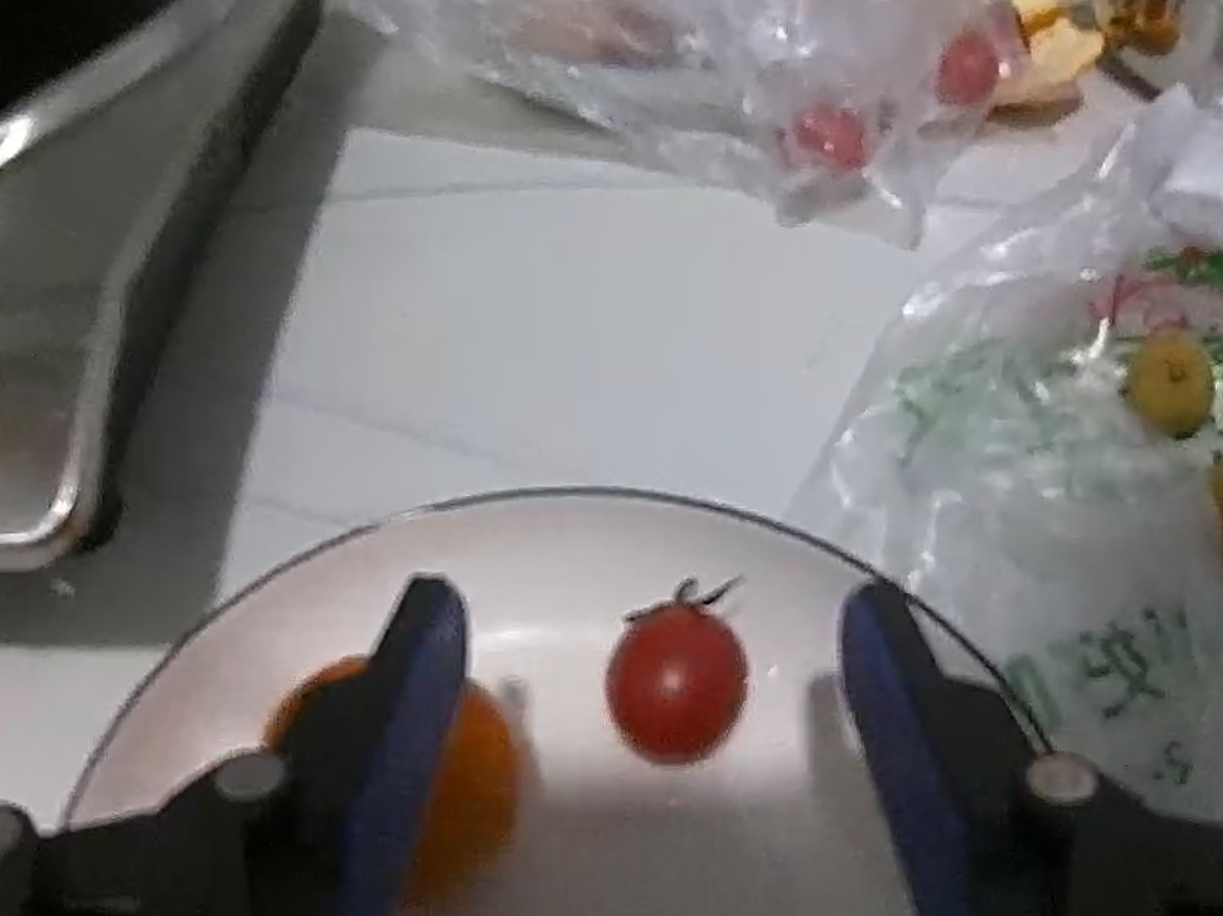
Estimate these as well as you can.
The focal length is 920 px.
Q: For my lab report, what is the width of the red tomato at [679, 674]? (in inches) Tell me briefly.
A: 1.0 inches wide.
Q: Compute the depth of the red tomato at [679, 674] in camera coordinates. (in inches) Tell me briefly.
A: Somewhere near 6.0 inches.
